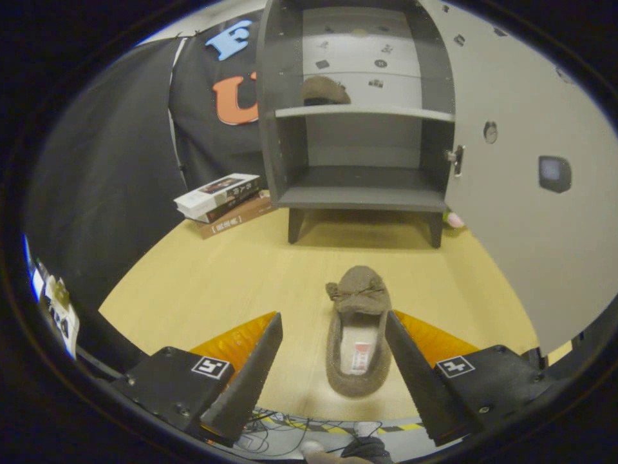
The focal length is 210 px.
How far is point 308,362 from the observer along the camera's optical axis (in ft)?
0.749

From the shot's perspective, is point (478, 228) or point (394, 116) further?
point (394, 116)

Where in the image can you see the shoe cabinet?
[356,109]

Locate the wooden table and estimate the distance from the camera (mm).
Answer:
[201, 284], 391 mm

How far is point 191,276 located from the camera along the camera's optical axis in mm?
419

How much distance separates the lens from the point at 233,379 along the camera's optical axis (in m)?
0.065

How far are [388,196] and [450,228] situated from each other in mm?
286

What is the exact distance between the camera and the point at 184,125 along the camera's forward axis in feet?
2.468

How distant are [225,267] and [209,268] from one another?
0.044m

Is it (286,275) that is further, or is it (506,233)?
(286,275)

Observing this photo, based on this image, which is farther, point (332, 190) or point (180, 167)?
point (180, 167)

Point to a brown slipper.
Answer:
[358, 332]

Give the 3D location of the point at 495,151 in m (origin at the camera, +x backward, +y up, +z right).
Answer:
(-0.171, 0.125, 0.234)

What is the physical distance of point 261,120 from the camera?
0.317 meters

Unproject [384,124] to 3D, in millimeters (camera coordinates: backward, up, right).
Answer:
(-516, 368, 211)

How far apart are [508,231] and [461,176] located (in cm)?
15.4

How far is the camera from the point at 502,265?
0.180 metres

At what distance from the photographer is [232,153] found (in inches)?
31.43

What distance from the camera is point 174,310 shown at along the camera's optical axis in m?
0.319

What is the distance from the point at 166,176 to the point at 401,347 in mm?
1122
